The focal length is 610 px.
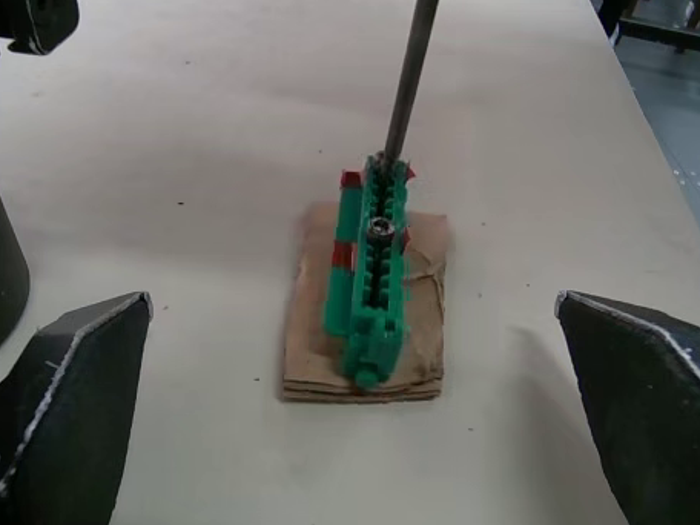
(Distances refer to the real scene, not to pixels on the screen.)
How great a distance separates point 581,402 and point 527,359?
0.01 meters

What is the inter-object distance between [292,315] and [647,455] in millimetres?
58

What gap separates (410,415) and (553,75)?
13.5cm

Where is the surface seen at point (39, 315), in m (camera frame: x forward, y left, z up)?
(0.108, 0.057, -0.010)

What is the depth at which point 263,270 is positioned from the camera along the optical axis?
12.0 centimetres

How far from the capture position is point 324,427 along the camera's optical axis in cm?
9.6

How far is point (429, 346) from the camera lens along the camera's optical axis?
10.6 centimetres

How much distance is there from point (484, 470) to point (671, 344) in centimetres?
3.4

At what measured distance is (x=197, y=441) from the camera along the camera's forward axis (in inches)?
3.61

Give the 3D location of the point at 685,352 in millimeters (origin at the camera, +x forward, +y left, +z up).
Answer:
(74, -39, -11)

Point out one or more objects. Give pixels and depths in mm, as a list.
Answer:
- green screw strip [369,269]: 101 mm

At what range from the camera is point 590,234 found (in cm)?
13.8

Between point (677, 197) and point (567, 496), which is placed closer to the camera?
point (567, 496)

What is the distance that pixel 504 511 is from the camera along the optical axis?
8.9 centimetres

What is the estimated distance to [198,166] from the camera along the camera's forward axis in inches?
5.62

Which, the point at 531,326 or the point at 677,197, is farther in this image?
the point at 677,197

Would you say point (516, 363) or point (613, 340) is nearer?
point (613, 340)

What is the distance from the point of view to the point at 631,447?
82 mm
